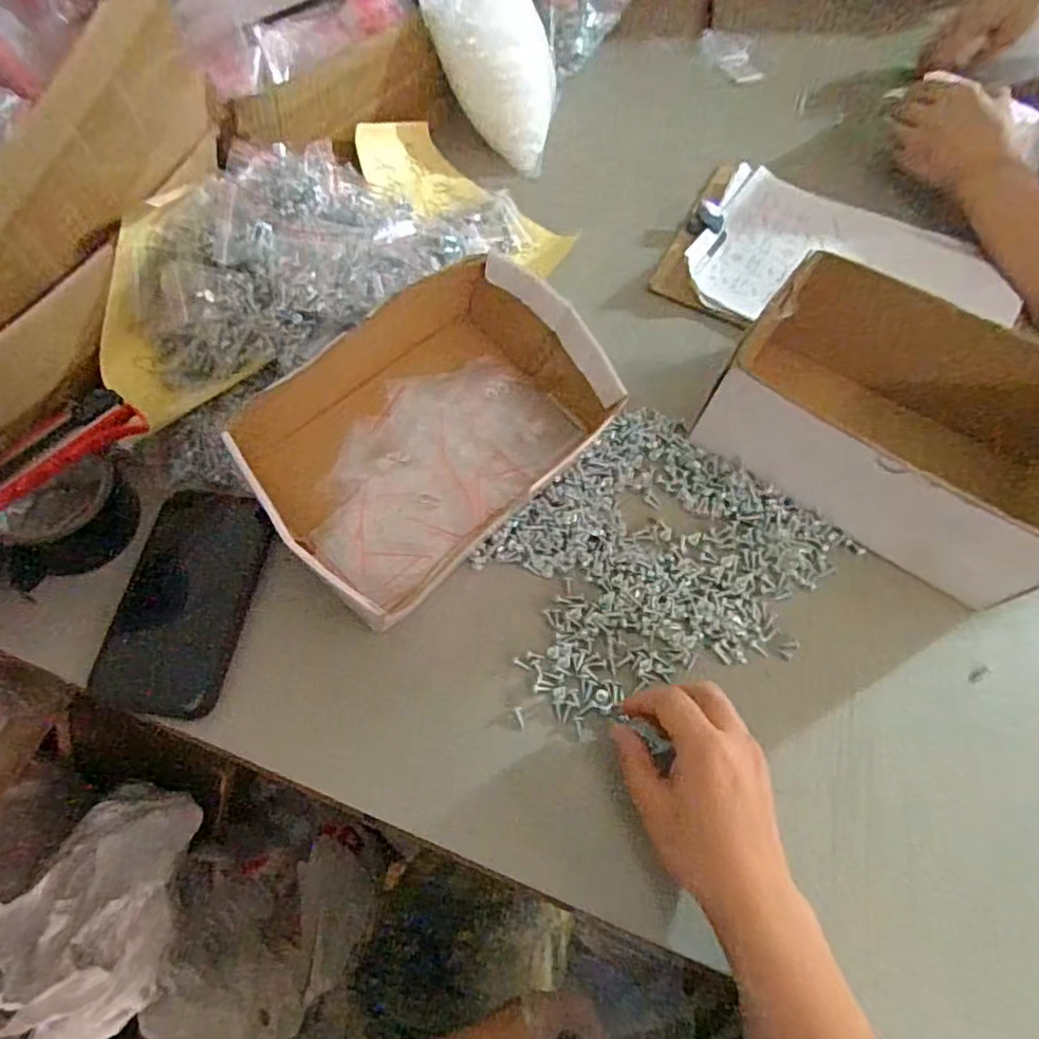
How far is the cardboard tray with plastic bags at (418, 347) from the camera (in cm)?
44.9
